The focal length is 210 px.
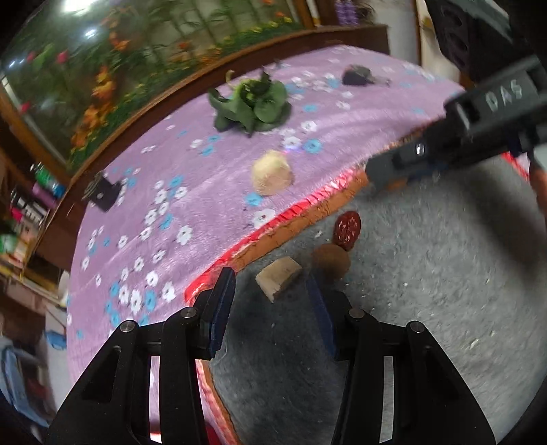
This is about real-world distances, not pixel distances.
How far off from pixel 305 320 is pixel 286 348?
23 mm

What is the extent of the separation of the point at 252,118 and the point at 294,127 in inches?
2.33

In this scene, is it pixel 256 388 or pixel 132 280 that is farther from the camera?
pixel 132 280

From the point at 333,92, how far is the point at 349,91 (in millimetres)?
28

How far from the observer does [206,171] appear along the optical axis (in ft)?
0.88

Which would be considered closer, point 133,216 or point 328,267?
point 328,267

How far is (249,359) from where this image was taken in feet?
0.41

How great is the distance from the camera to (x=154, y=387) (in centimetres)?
13.2

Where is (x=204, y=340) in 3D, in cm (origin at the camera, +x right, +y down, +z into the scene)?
(-2.5, 4.3, 6.8)

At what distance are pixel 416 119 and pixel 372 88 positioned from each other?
11.7 cm

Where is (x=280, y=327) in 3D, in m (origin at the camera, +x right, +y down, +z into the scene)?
(0.006, 0.072, 0.134)

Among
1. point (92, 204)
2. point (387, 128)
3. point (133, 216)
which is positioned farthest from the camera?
point (92, 204)

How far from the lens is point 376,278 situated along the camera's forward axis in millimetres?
132

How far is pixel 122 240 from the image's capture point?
259 millimetres

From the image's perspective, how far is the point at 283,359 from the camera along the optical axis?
121 mm

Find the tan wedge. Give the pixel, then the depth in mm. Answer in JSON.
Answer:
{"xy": [279, 278], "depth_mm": 129}

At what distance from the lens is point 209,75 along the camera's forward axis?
0.89 meters

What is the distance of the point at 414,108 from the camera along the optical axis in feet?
0.72
